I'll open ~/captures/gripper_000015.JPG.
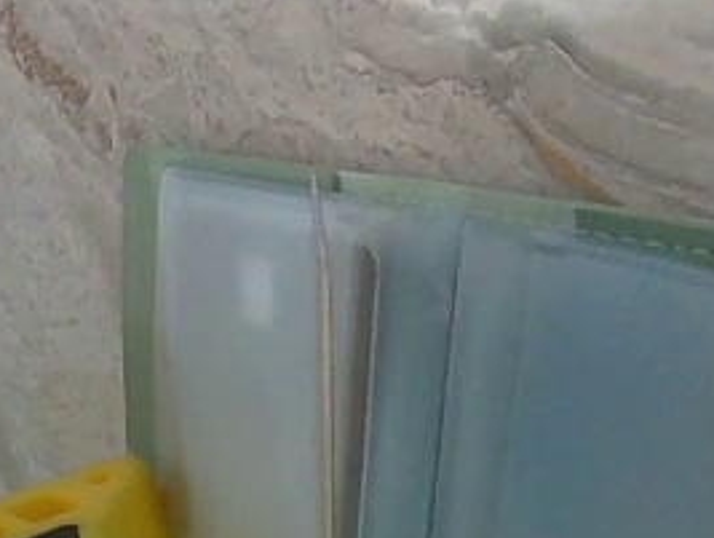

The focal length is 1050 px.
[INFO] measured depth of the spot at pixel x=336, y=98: 17 cm.
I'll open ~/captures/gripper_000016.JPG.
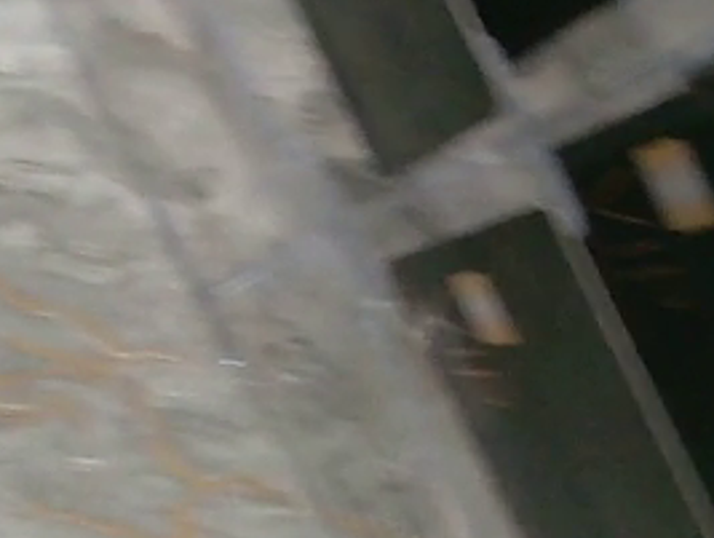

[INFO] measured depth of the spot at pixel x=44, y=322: 20 cm.
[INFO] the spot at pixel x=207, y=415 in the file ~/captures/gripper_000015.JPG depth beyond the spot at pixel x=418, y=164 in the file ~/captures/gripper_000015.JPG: 3 cm.
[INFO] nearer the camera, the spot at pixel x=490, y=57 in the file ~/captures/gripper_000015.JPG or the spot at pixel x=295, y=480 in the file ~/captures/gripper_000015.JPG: The spot at pixel x=490, y=57 in the file ~/captures/gripper_000015.JPG.
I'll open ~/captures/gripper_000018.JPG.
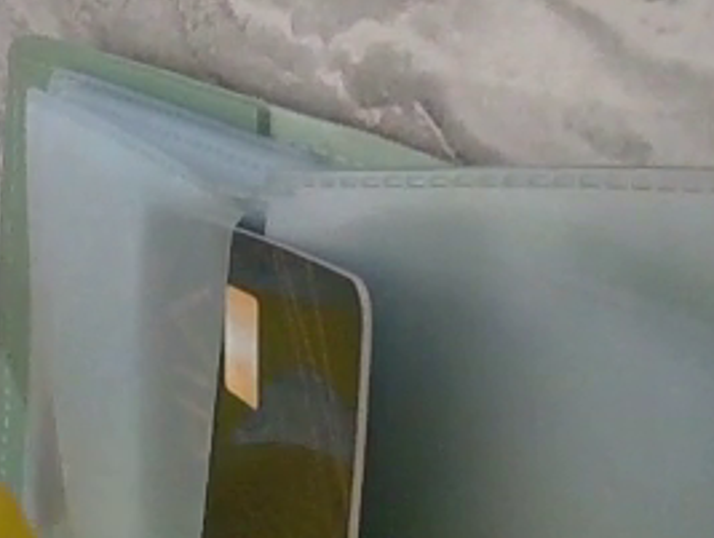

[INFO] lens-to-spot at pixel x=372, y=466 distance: 10 cm.
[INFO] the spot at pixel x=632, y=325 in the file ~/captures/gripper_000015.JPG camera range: 12 cm.
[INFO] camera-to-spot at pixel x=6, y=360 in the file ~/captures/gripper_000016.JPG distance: 20 cm.
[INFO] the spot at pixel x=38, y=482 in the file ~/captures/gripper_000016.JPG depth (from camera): 20 cm.
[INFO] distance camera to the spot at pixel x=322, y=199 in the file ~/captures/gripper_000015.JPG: 17 cm.
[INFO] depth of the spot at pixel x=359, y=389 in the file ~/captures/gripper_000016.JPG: 20 cm.
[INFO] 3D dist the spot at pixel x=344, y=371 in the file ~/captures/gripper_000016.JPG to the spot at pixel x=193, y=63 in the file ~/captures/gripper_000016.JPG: 6 cm.
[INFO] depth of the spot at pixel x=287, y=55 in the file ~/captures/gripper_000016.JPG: 19 cm.
